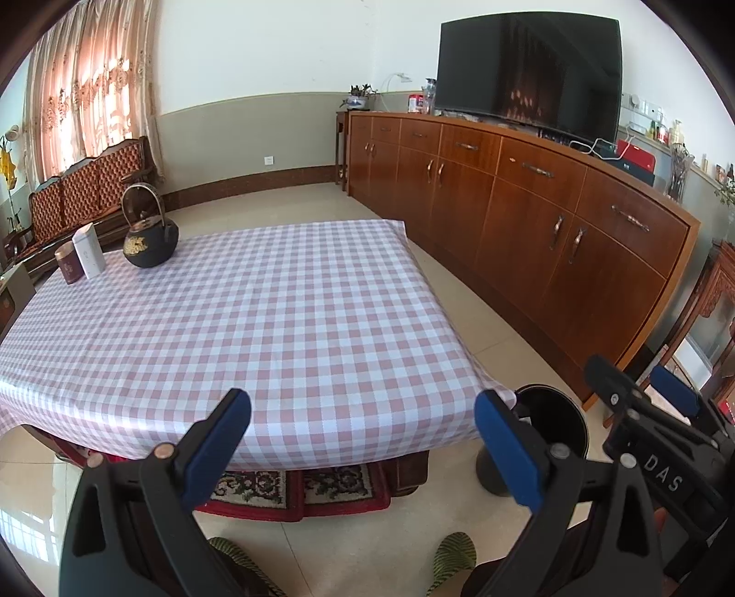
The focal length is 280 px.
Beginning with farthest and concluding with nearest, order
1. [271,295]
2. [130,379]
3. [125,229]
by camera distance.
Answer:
[125,229] > [271,295] > [130,379]

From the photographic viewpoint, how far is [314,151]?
2450 millimetres

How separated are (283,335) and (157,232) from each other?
0.41m

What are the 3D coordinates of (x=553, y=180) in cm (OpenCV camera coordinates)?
(65.7, -44.7, 70.3)

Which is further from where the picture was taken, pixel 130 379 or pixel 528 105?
pixel 528 105

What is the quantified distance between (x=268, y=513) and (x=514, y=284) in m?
1.12

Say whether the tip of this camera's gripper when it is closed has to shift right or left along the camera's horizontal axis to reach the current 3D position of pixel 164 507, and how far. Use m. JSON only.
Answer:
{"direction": "left", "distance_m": 0.048}

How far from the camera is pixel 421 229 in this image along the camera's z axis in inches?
59.82

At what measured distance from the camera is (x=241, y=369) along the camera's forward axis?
1.045 feet

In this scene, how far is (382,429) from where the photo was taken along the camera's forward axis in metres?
0.28

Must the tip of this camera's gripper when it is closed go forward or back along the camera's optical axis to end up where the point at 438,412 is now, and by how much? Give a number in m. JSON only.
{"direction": "forward", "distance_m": 0.159}

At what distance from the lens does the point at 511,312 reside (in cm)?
106.2

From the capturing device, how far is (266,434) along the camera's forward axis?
0.27 meters

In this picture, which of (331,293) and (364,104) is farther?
(364,104)

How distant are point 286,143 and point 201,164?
33.37 inches

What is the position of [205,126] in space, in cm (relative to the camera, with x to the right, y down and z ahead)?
(-139.6, -169.3, 185.5)

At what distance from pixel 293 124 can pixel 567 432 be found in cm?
291.6

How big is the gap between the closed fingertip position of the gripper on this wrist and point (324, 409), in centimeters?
16.9

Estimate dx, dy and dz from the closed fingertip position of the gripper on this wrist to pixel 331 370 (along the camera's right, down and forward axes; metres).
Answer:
(-0.032, 0.033, 0.194)

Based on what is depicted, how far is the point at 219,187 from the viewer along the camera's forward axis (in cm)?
227.5

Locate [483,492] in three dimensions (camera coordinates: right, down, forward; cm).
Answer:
(33.0, 47.3, 57.7)

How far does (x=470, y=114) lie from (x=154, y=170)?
257.6 cm

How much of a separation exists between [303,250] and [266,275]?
0.11 meters

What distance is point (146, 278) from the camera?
1.565 feet

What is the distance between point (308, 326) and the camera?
0.38 m

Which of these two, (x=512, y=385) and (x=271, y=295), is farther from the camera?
(x=512, y=385)

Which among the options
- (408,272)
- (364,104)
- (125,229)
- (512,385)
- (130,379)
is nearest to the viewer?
(130,379)
